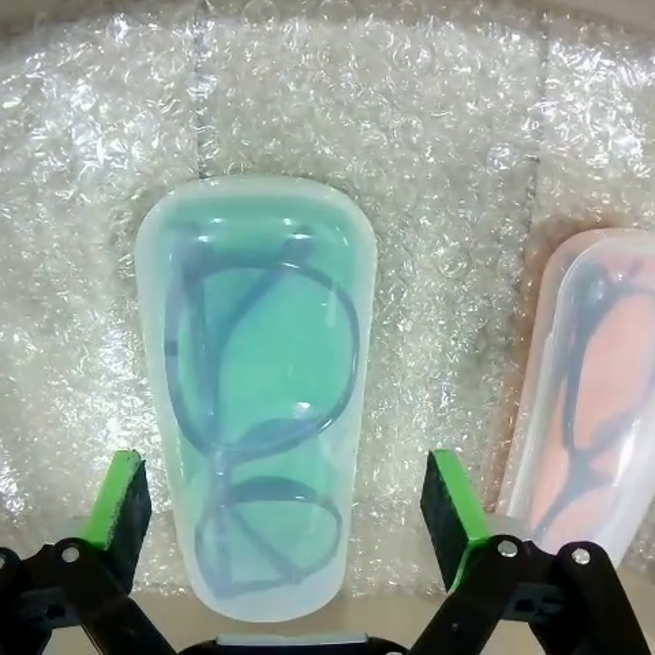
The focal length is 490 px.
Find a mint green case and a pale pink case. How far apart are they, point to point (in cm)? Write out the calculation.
Mint green case: at (255, 396), depth ≈ 13.2 cm
Pale pink case: at (607, 384), depth ≈ 13.3 cm
Difference across the image ≈ 10.6 cm
Depth difference = 13.3 - 13.2 = 0.1 cm
Distance = √(difference across the image² + depth difference²) = √(10.6² + 0.1²) = 10.6 cm
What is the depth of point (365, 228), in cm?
13.1
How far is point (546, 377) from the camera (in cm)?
13.3
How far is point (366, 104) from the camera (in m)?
0.12
